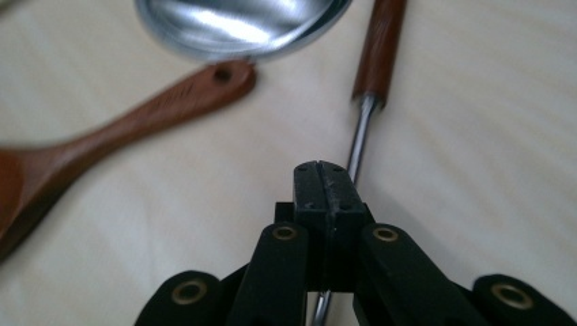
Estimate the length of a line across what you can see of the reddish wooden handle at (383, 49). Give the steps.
Actual size ≈ 1.6 cm
Endpoints: (365, 46), (396, 52)
Apparent size = √((396 − 365)² + (52 − 46)²) = 32 px
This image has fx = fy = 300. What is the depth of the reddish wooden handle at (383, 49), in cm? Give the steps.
Distance = focal length × actual size ÷ apparent size = 300 × 1.6 ÷ 32 = 15.0 cm
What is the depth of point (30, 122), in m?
0.17
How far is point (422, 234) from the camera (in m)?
0.13
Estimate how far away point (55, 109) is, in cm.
17.2
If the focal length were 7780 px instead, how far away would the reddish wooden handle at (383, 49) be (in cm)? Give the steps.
Distance = focal length × actual size ÷ apparent size = 7780 × 1.6 ÷ 32 = 389.0 cm
